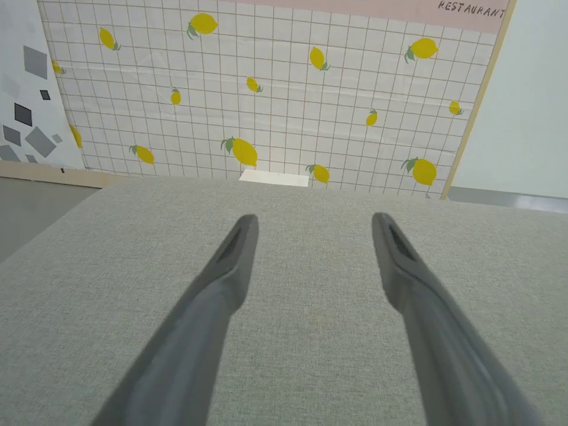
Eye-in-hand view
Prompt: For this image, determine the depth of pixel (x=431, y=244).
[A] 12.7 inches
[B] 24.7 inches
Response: [A]

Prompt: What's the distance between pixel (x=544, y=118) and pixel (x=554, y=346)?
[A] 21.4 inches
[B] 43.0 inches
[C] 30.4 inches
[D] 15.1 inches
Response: [B]

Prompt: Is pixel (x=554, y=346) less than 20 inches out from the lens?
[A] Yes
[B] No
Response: [A]

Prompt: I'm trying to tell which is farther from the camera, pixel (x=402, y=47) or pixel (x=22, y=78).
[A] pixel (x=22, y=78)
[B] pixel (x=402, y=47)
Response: [A]

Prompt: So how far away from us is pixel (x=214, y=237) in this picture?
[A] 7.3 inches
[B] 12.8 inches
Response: [B]

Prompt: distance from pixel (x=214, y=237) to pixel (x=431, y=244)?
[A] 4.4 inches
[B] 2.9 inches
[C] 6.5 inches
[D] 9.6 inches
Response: [D]

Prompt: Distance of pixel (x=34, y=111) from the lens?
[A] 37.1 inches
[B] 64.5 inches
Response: [A]

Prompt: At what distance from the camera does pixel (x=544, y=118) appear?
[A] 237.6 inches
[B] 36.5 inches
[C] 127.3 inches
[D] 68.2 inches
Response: [B]

